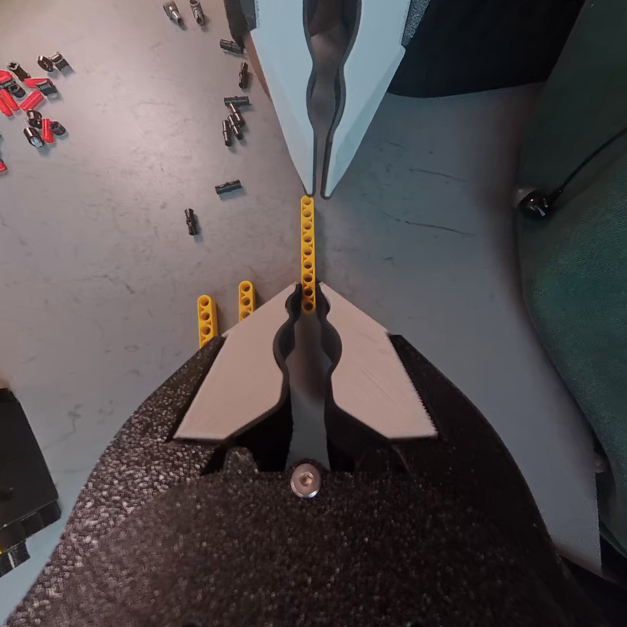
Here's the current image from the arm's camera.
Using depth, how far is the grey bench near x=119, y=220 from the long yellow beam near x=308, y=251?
about 12.0 cm
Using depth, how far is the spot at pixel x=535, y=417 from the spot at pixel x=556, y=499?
about 3.9 cm
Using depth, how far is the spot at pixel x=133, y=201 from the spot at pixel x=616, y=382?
about 27.5 cm
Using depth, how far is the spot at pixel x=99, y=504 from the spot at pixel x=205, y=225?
about 14.7 cm
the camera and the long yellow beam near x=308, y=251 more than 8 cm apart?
yes
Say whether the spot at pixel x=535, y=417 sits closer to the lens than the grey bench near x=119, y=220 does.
yes
